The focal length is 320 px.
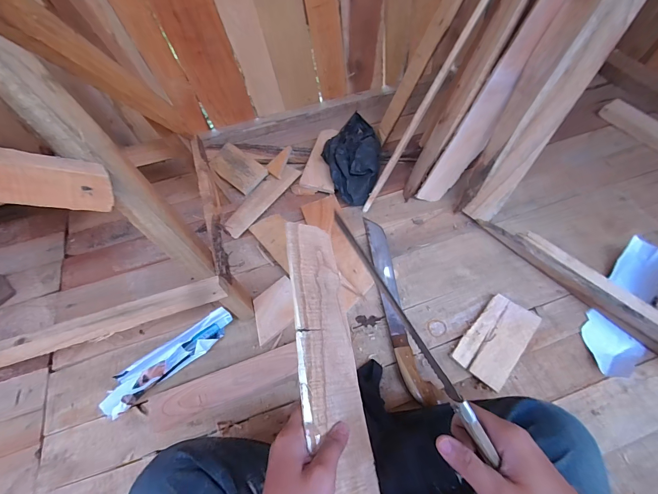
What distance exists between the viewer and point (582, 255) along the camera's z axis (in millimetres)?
726

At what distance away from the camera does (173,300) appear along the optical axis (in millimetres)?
528

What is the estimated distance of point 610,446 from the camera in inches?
21.27

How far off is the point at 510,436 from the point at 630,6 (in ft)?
2.54

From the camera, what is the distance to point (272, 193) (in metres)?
0.85

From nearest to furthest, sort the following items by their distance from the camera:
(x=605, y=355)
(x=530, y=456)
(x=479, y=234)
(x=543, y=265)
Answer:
(x=530, y=456)
(x=605, y=355)
(x=543, y=265)
(x=479, y=234)

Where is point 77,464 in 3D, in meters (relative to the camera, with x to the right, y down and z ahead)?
(-0.451, 0.388, 0.573)

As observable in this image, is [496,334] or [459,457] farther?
[496,334]

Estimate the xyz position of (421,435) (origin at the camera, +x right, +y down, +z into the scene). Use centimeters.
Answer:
(13.5, 27.5, 46.7)

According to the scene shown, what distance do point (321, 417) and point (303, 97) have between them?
944 millimetres

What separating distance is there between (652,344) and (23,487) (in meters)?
1.17

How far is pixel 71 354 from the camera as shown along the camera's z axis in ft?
2.24

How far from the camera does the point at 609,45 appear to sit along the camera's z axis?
0.60m

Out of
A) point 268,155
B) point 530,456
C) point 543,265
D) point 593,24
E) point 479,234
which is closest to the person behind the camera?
point 530,456

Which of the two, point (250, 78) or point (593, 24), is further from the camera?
point (250, 78)

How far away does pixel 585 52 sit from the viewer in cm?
62.5

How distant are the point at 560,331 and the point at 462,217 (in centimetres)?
32.1

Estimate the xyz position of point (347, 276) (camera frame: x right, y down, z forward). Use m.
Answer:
(0.043, 0.068, 0.722)

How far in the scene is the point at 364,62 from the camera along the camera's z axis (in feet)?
3.23

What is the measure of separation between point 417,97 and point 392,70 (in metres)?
0.32

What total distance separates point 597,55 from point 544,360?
0.59 meters

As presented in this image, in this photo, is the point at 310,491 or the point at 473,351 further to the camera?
the point at 473,351

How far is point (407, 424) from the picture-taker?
0.49 m
